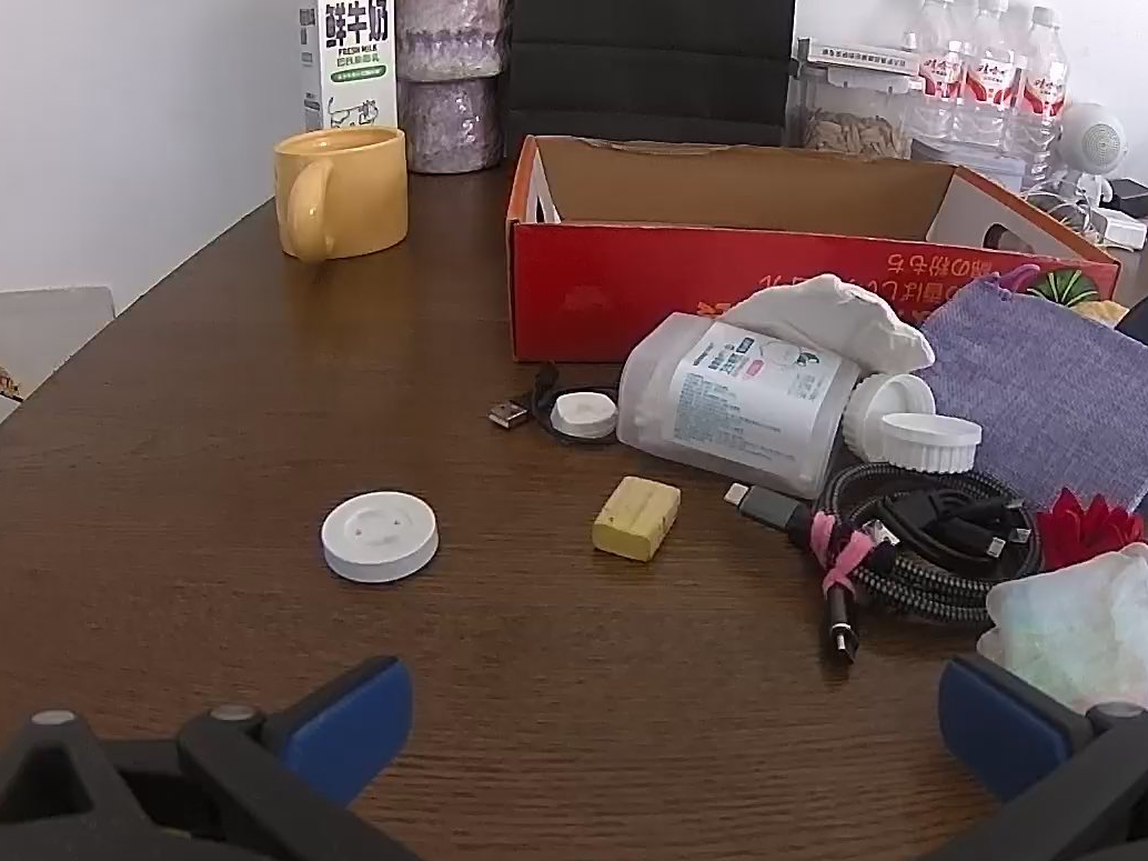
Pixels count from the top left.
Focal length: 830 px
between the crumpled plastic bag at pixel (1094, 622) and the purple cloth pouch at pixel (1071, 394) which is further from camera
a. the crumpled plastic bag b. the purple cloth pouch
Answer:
b.
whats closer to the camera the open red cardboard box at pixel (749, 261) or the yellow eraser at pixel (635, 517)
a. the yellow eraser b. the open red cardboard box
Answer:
a.
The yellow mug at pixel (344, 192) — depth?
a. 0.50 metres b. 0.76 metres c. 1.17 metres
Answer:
a.
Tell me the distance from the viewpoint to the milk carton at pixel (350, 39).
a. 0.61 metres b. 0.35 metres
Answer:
a.
